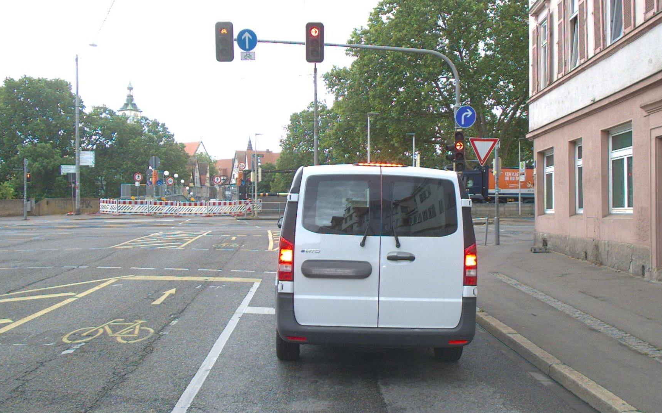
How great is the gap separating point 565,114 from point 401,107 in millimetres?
26465

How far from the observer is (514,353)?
666 centimetres

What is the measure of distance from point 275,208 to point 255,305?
1531 inches

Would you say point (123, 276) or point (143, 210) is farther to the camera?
point (143, 210)

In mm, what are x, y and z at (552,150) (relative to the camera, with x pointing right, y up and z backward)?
(6519, 1559, -18250)

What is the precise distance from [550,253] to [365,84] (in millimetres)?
28000

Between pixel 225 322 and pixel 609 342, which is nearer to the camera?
pixel 609 342

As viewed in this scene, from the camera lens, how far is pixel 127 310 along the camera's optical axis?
873cm

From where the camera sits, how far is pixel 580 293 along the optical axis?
33.8 feet

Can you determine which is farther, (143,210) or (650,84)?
(143,210)

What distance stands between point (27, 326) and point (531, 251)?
1352 cm

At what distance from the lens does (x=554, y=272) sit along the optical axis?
42.6ft

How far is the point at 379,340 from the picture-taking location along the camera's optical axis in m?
5.30

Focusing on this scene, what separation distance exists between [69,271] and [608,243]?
11.3 m

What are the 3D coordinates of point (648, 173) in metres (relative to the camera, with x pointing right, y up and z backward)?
(6.03, 0.60, -11.74)

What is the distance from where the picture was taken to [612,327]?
7.77 meters

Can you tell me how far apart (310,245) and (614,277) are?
8679 mm

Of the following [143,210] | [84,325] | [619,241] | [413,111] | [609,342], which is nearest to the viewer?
[609,342]

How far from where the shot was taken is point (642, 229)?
12009 mm

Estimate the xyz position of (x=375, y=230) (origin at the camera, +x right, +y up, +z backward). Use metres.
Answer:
(0.38, -0.20, -5.42)

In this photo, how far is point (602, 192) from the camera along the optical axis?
46.0 feet

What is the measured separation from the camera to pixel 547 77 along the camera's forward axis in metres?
17.6

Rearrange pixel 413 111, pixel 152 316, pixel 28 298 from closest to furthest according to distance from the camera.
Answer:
pixel 152 316 < pixel 28 298 < pixel 413 111
